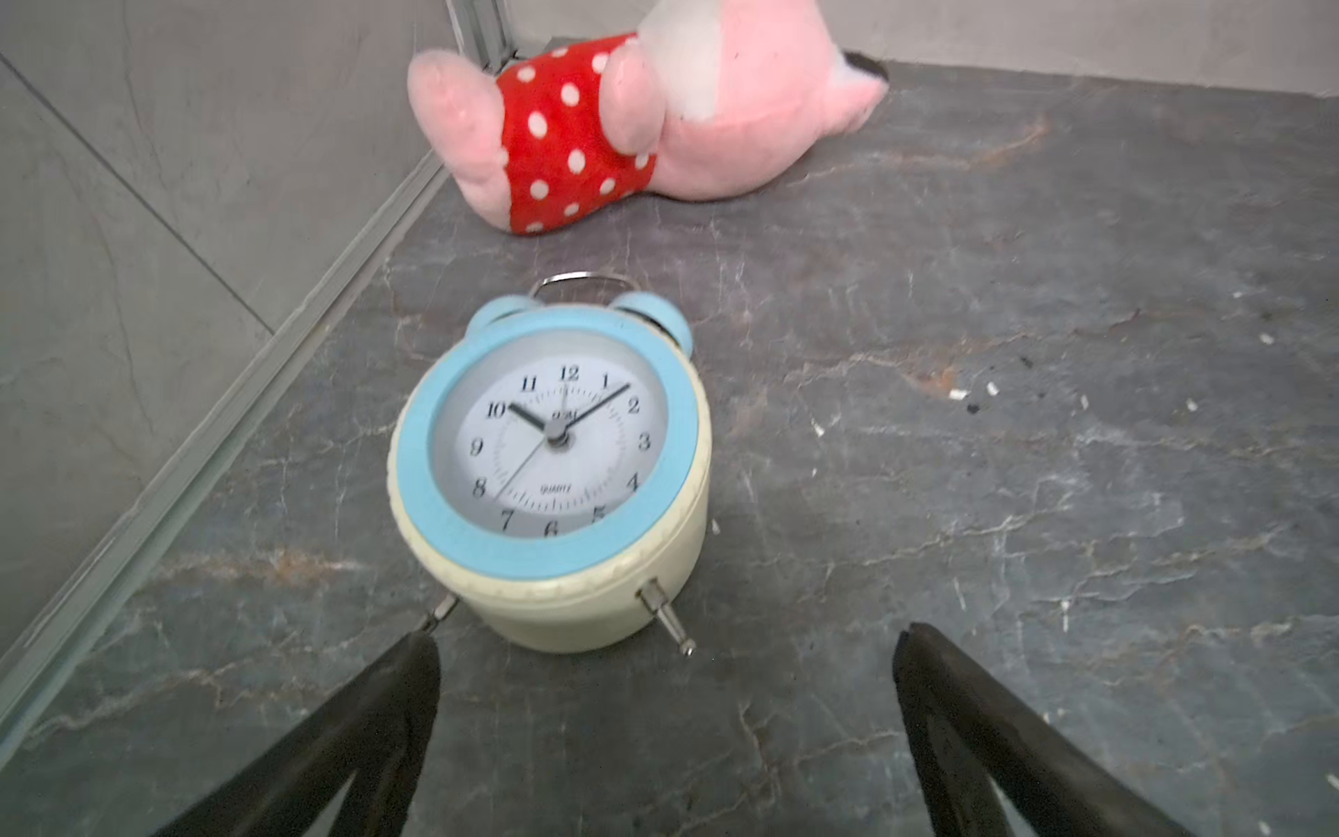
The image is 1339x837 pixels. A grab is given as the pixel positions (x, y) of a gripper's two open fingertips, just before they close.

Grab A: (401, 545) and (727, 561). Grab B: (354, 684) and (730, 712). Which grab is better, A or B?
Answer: A

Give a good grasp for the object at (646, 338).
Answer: [[423, 575], [726, 457]]

